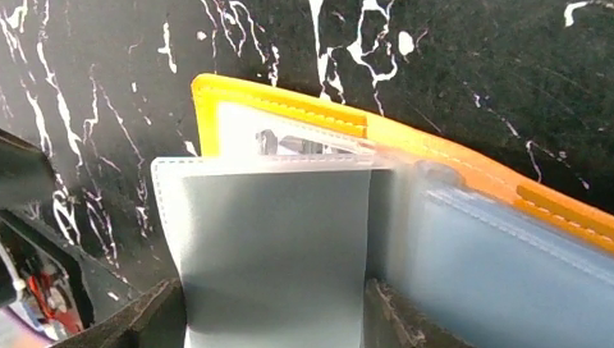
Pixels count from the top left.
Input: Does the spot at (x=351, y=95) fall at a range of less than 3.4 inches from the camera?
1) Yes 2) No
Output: 2
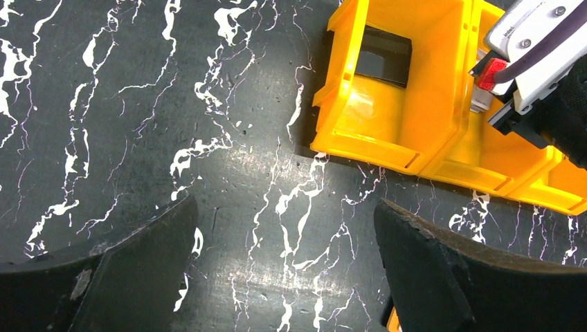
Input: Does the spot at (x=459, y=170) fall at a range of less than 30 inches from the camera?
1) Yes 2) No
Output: 1
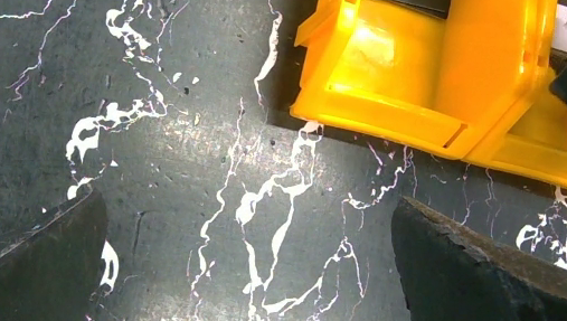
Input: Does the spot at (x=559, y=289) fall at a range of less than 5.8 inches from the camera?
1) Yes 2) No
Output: 1
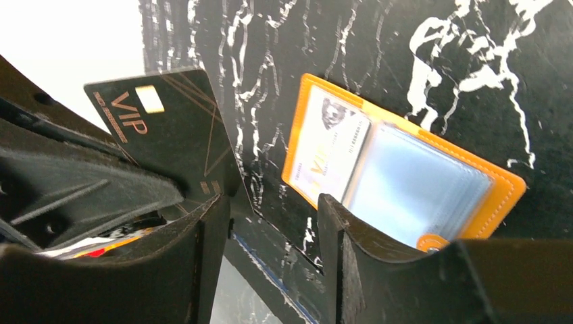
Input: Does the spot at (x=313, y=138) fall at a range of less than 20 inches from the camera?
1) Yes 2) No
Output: 1
